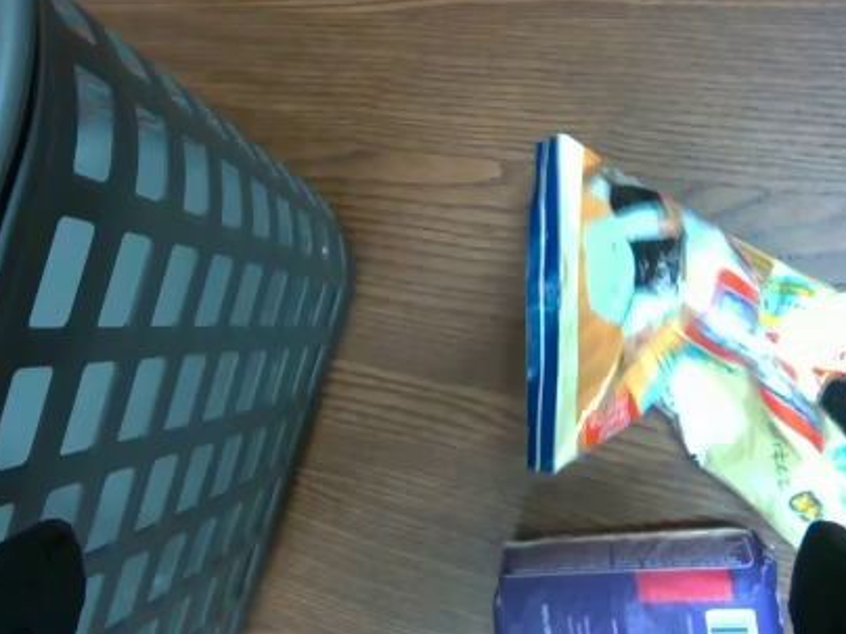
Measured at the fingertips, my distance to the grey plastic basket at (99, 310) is 4.8 inches.
